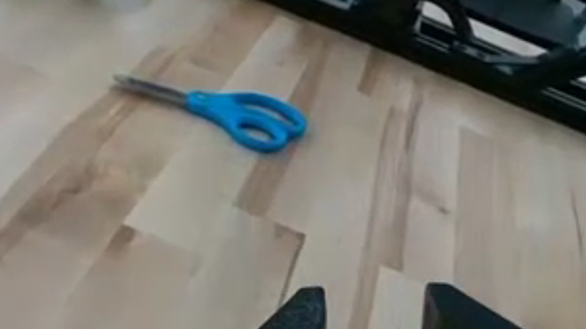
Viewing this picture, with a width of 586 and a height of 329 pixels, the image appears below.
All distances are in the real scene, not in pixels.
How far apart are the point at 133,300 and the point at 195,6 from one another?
0.311m

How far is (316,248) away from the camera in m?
0.338

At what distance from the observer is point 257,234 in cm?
33.3

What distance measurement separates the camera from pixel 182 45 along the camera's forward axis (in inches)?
18.33

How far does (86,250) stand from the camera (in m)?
0.290

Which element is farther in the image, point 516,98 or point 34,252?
point 516,98

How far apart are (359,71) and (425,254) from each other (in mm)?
208

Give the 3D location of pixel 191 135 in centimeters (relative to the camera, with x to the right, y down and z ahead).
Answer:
(-6.1, -1.7, 38.5)

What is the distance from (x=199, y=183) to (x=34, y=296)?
114 mm

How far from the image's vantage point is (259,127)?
0.408m

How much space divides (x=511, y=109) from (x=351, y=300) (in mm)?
315

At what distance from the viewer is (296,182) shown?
1.246ft

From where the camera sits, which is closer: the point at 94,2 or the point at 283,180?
the point at 283,180

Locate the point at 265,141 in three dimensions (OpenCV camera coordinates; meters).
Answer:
(-0.016, -0.014, 0.393)

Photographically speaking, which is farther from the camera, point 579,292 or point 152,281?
point 579,292

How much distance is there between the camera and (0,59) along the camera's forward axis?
0.387 meters

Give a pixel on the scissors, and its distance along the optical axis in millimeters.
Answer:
(244, 117), 405 millimeters

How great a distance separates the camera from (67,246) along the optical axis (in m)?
0.289
